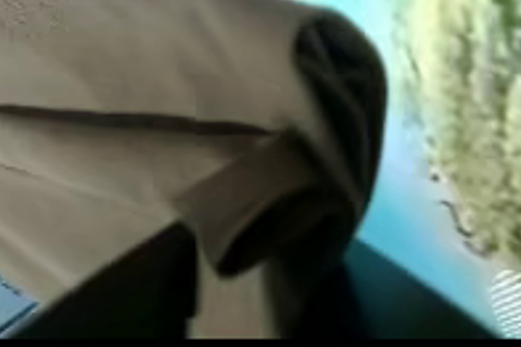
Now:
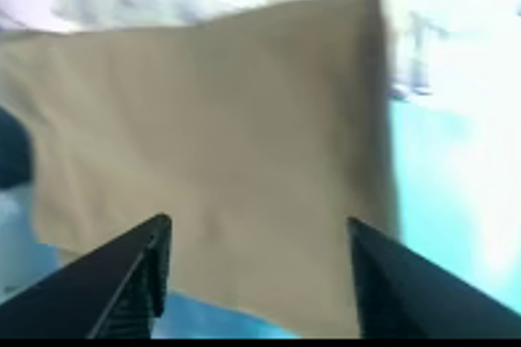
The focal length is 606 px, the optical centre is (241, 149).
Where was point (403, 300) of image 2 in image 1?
on the gripper
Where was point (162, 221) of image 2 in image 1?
on the gripper
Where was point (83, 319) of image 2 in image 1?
on the gripper
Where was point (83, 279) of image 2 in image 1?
on the gripper
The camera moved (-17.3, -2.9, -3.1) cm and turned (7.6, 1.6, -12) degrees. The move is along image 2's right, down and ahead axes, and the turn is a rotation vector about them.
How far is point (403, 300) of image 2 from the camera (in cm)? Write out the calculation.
Same point in image 1: it moves with the camera, so can't triangulate
Estimated depth ≈ 12.1 cm
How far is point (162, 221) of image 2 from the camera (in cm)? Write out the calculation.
Same point in image 1: it moves with the camera, so can't triangulate
Estimated depth ≈ 16.0 cm
